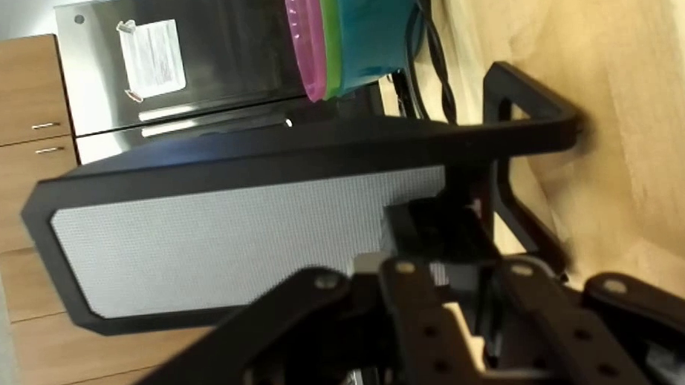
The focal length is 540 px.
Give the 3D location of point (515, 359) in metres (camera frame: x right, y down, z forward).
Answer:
(0.038, 0.037, 0.121)

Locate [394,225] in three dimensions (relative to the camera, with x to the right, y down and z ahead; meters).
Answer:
(0.015, 0.009, 0.153)

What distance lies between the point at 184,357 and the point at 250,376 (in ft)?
0.04

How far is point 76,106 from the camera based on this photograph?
2.06m

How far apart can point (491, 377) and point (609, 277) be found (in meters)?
0.05

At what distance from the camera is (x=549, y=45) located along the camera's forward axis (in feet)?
0.59

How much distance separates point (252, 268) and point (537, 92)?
111mm

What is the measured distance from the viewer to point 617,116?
0.15m

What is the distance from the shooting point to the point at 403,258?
0.432 feet

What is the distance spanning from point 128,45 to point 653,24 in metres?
2.17

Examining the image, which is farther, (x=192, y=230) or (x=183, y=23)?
(x=183, y=23)

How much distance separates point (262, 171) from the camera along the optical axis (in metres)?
0.16

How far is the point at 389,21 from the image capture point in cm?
28.1

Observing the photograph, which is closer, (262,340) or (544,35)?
(262,340)

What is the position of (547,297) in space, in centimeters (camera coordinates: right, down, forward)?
(4.4, 2.3, 11.8)

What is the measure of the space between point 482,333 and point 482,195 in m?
0.04

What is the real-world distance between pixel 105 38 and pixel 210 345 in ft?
7.28

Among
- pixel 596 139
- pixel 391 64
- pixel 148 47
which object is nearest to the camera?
pixel 596 139

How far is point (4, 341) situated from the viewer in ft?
8.27

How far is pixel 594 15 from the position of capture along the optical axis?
0.15 meters

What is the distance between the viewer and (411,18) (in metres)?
0.28

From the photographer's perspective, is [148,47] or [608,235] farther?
[148,47]

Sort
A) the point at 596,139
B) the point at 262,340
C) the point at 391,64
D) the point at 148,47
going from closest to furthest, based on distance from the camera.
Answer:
the point at 262,340 < the point at 596,139 < the point at 391,64 < the point at 148,47
